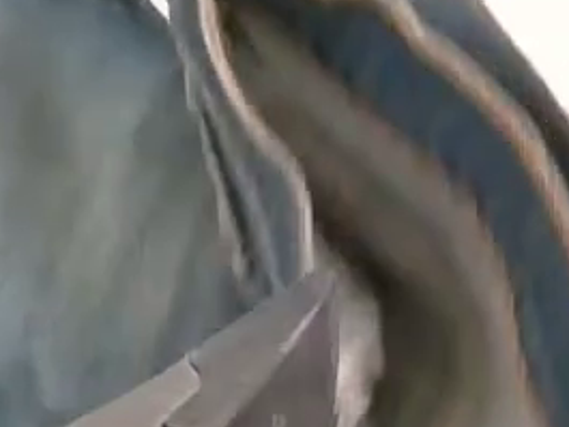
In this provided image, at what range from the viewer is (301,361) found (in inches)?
3.31

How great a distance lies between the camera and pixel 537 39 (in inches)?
20.04

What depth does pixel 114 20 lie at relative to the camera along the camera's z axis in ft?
1.134

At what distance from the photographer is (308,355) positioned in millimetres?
87

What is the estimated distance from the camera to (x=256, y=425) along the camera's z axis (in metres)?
0.071

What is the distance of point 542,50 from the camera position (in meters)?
0.500

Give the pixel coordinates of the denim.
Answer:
[432, 269]
